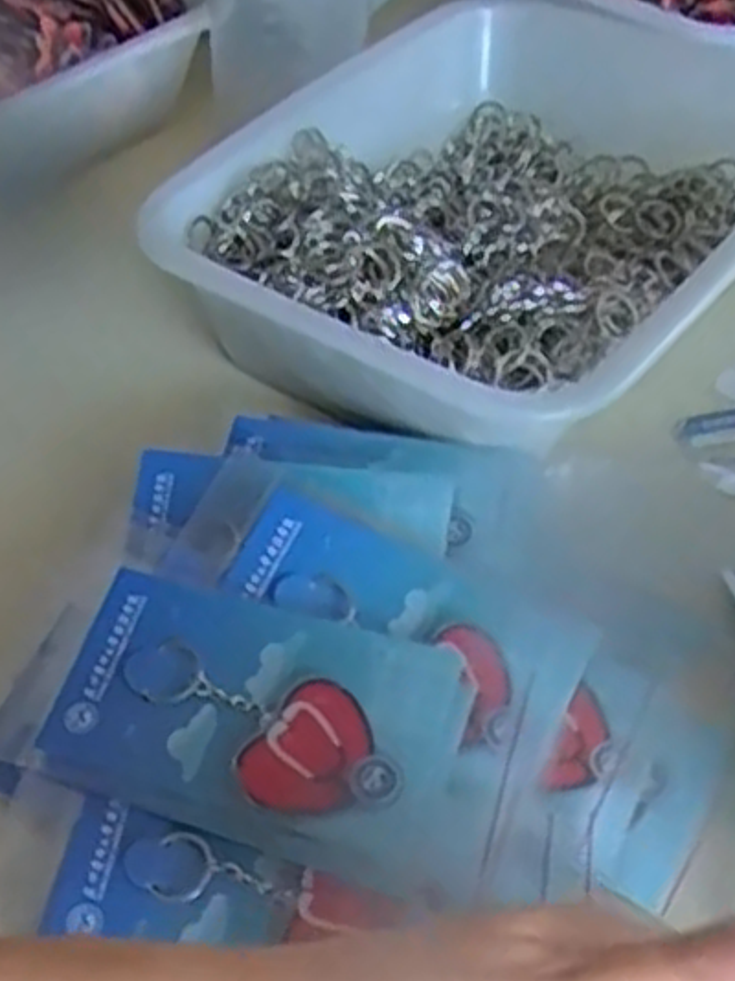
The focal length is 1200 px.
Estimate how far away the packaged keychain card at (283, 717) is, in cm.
42.6
